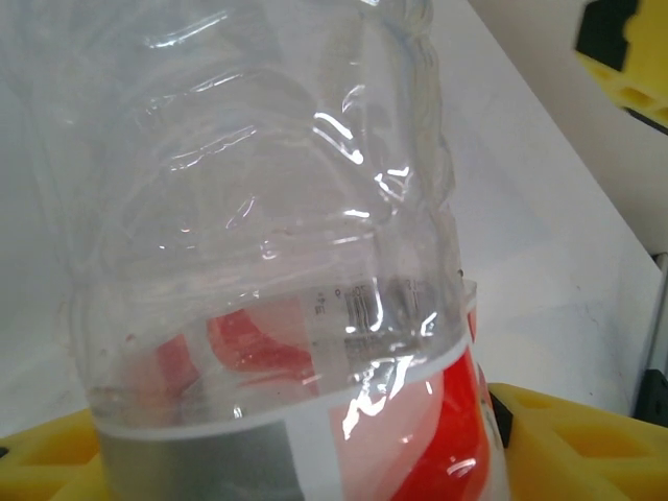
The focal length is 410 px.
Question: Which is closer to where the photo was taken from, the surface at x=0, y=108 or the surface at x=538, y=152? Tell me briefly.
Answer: The surface at x=0, y=108 is the nearer one.

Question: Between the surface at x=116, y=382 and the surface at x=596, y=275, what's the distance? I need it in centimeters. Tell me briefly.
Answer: roughly 45.9 cm

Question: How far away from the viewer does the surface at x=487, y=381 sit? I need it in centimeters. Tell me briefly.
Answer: I'd estimate 30.7 cm.

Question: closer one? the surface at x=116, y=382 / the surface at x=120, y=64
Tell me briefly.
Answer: The surface at x=116, y=382 is closest.

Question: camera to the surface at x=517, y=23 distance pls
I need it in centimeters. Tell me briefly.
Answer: The camera is 51.8 cm from the surface at x=517, y=23.

